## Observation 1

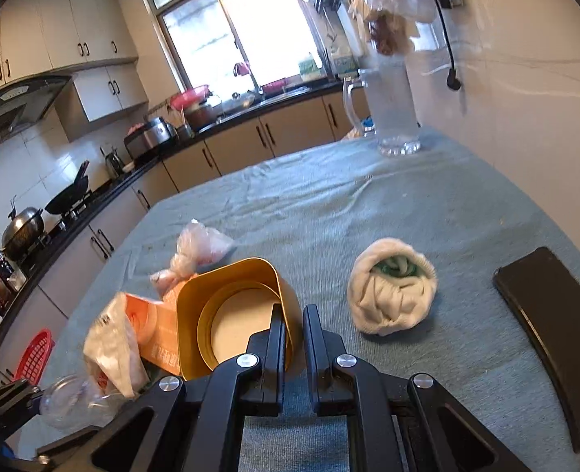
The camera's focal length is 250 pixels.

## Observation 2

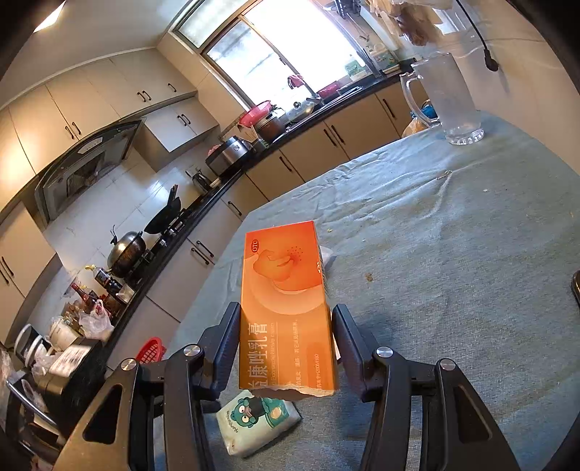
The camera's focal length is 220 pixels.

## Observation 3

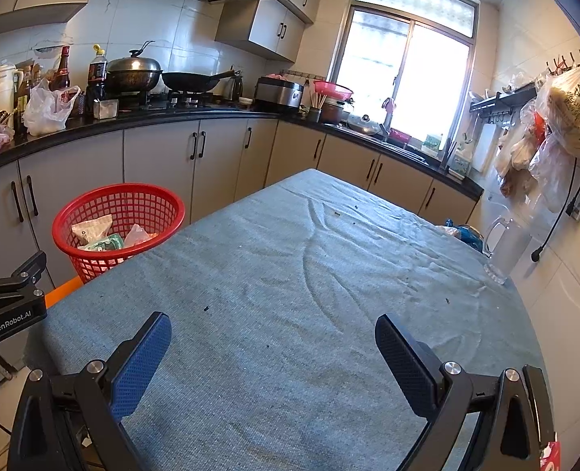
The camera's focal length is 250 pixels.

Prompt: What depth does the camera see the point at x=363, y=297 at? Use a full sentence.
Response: The camera sees the point at x=363, y=297 at a depth of 29.0 cm.

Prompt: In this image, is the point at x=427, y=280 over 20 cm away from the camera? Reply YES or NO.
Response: YES.

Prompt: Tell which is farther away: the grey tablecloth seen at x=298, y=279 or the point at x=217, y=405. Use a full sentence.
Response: From the camera's viewpoint, the farther of the grey tablecloth seen at x=298, y=279 and the point at x=217, y=405 is the grey tablecloth seen at x=298, y=279.

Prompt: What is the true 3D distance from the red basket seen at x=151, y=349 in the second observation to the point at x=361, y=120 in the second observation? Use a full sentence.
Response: The red basket seen at x=151, y=349 in the second observation and the point at x=361, y=120 in the second observation sit about 145.8 cm from each other.

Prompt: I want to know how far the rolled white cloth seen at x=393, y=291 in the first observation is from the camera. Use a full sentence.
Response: By my estimate, the rolled white cloth seen at x=393, y=291 in the first observation is 13.6 cm from the camera.

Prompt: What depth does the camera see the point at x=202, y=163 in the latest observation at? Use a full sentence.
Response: The camera is separated from the point at x=202, y=163 in the latest observation by 111.9 cm.

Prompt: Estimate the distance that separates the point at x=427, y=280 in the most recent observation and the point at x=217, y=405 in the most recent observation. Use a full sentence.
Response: The 3D distance between the point at x=427, y=280 in the most recent observation and the point at x=217, y=405 in the most recent observation comes to 36.4 cm.

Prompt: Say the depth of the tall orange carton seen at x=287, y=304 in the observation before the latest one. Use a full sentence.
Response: Along the camera's viewing axis, the tall orange carton seen at x=287, y=304 in the observation before the latest one is 11.4 cm out.

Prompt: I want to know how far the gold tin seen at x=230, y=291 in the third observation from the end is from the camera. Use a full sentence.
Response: Relative to the camera, the gold tin seen at x=230, y=291 in the third observation from the end sits at a depth of 14.0 cm.

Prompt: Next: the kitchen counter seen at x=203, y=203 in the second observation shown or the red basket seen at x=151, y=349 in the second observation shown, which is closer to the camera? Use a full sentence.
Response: In the comparison between the kitchen counter seen at x=203, y=203 in the second observation shown and the red basket seen at x=151, y=349 in the second observation shown, the closer to the camera is the red basket.

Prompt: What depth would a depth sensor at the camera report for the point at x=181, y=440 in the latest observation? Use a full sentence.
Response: In camera coordinates, the point at x=181, y=440 in the latest observation has a depth of 10.6 cm.

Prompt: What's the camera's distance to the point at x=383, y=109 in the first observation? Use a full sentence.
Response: From where the picture was taken, the point at x=383, y=109 in the first observation is about 34.9 cm away.

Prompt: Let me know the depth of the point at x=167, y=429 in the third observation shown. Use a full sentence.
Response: From the lens, the point at x=167, y=429 in the third observation shown is about 10.9 cm away.

